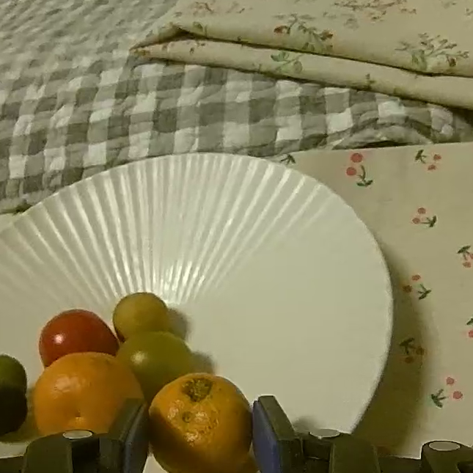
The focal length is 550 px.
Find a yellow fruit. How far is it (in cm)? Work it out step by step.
Position in the image: (141, 313)
Edge pixels: (112, 320), (167, 309)
Size in the image = sqrt((167 - 112)^2 + (320 - 309)^2) = 56 px
Real size: about 2.5 cm
Depth = focal length * real size / size in the image = 550 * 2.5 / 56 = 24.6 cm
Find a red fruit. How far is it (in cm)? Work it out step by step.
Position in the image: (76, 329)
Edge pixels: (39, 341), (110, 329)
Size in the image = sqrt((110 - 39)^2 + (341 - 329)^2) = 72 px
Real size: about 3.2 cm
Depth = focal length * real size / size in the image = 550 * 3.2 / 72 = 24.4 cm
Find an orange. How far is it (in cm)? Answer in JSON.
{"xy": [84, 389], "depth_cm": 18.9}
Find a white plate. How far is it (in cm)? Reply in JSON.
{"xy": [276, 276], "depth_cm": 23.9}
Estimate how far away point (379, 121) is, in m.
0.28
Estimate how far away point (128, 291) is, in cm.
27.3
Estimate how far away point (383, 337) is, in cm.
17.8
